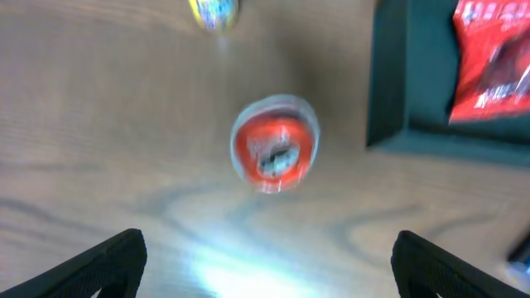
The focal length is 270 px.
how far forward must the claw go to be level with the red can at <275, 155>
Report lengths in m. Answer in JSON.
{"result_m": 0.116}
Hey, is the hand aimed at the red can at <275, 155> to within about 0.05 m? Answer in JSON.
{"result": true}
